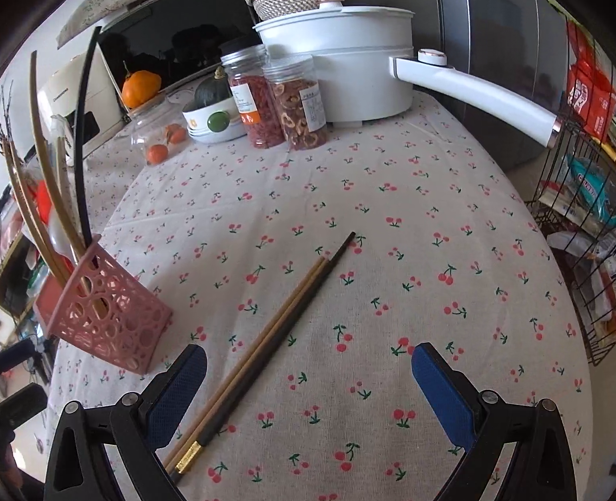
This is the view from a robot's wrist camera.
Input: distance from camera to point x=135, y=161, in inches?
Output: 19.4 in.
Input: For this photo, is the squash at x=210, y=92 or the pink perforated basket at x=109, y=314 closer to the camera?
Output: The pink perforated basket is in front.
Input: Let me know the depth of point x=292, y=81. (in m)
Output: Somewhere near 0.226 m.
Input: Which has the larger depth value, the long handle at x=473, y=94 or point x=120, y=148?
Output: Point x=120, y=148 is further.
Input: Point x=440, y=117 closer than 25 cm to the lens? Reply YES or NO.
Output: NO
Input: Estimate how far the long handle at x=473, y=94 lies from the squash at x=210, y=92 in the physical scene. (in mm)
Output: 362 mm
